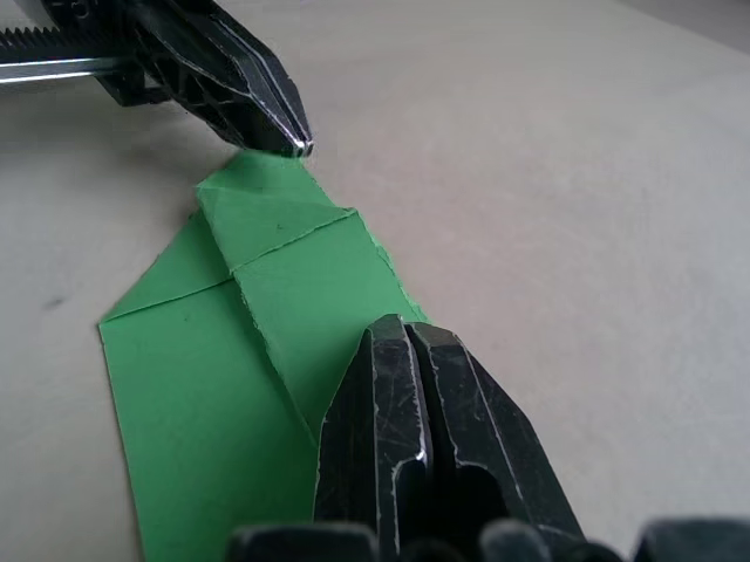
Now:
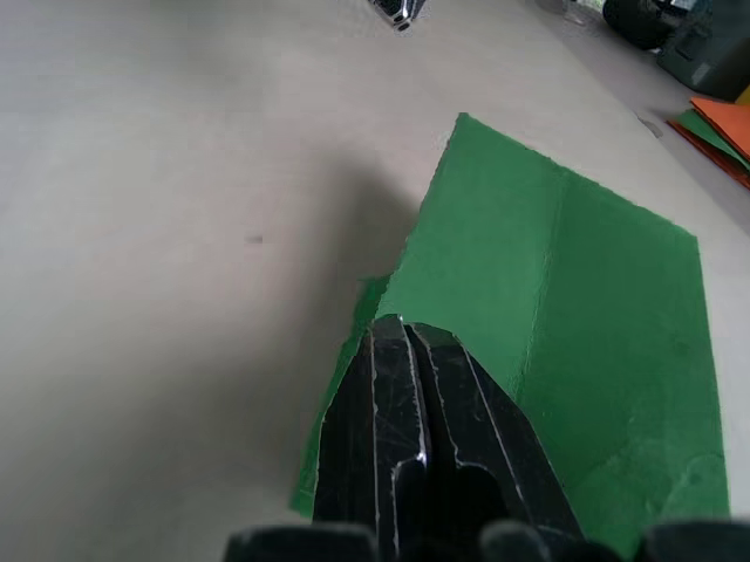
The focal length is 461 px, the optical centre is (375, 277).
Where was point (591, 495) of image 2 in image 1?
hidden
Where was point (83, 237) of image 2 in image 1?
out of view
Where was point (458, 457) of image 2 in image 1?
on the gripper
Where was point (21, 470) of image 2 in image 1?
out of view
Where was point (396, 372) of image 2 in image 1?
on the gripper
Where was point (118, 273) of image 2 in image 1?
out of view
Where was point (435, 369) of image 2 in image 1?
on the gripper
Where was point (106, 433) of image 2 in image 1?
out of view
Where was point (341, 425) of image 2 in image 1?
on the gripper
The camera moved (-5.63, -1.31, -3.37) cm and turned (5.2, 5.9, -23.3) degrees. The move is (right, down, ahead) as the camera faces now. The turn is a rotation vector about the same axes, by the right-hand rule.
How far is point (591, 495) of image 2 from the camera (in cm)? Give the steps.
In image 1: hidden, so can't triangulate
Estimated depth ≈ 10.1 cm
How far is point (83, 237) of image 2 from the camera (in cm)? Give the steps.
In image 1: out of view, so can't triangulate
Estimated depth ≈ 12.5 cm
